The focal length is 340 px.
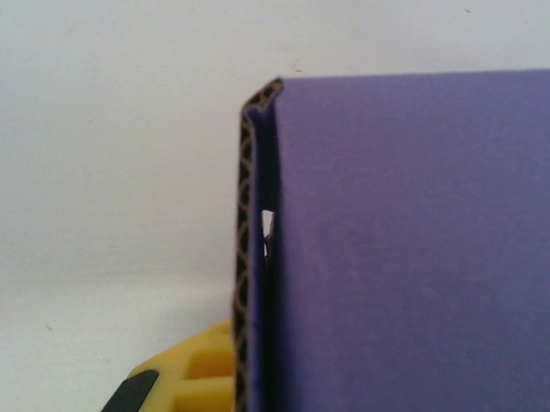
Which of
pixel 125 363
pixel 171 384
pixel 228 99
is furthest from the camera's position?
pixel 228 99

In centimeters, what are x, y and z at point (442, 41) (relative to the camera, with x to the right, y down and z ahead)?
(9.8, -9.5, 19.3)

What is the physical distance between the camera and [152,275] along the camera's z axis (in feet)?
0.508

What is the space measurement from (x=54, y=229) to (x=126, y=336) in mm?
59

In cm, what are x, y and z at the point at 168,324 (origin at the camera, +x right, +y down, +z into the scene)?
(-4.7, 5.4, 15.2)

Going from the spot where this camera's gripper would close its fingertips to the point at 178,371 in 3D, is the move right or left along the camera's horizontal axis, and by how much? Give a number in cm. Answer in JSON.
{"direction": "left", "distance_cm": 1.9}

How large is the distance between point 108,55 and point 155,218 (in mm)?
86

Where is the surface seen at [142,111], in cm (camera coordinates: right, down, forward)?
(-6.4, -4.7, 16.5)

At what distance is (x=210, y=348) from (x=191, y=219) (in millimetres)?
96

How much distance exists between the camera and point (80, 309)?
14.9cm

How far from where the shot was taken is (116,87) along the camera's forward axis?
165 millimetres

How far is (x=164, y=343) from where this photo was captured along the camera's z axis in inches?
5.95

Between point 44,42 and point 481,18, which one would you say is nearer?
point 44,42

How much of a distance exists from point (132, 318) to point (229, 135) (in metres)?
0.097

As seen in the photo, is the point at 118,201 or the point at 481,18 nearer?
the point at 118,201

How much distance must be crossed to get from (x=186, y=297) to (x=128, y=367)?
39mm

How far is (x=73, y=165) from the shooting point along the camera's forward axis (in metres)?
0.158

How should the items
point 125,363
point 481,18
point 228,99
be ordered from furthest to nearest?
point 481,18, point 228,99, point 125,363

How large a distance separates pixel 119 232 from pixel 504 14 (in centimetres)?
25.0

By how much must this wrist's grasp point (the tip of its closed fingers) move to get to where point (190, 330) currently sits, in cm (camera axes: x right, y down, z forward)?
(-3.9, 2.2, 6.0)

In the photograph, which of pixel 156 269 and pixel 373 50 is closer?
pixel 156 269

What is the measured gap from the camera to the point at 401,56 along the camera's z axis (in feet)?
0.617

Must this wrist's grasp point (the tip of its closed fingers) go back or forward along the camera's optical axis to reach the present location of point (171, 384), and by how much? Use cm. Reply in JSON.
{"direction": "back", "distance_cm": 3.4}

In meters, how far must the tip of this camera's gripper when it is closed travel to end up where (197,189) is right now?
0.090

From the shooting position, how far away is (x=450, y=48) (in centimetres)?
19.3

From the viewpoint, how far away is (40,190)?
0.154 m

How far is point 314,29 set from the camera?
18.4cm
